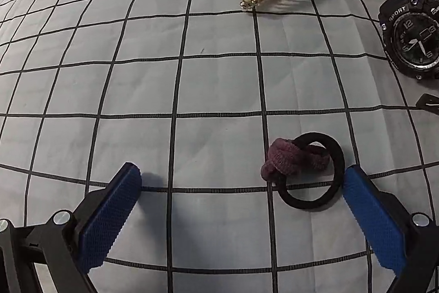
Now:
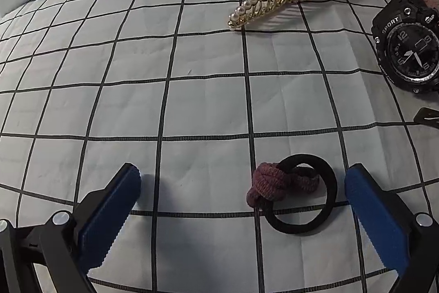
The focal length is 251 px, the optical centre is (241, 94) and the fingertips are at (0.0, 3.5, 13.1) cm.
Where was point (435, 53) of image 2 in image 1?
out of view
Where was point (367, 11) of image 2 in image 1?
out of view
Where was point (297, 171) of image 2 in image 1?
[310, 149]
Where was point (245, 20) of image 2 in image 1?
[256, 2]
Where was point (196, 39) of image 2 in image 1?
[207, 18]
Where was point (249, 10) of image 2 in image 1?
out of view
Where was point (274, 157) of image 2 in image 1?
[286, 134]
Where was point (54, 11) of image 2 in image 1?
out of view
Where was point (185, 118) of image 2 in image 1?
[199, 96]
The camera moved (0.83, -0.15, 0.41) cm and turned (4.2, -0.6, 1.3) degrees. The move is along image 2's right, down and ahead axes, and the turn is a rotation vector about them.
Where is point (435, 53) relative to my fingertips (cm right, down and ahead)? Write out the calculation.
Match in image 1: out of view, so can't triangulate
Depth ≈ 11.2 cm
Right of the camera ≈ 11.2 cm
Down from the camera ≈ -2.4 cm
From the fingertips = (right, down, depth) - fingertips = (11.2, -2.4, 11.2) - (0.0, 3.5, 13.1) = (11.2, -5.9, -1.9) cm
Between the fingers? no
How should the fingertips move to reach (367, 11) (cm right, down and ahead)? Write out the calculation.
Match in image 1: out of view, so can't triangulate
Depth ≈ 18.7 cm
Right of the camera ≈ 10.7 cm
Down from the camera ≈ -7.1 cm
From the fingertips = (right, down, depth) - fingertips = (10.7, -7.1, 18.7) - (0.0, 3.5, 13.1) = (10.7, -10.6, 5.6) cm
Between the fingers? no
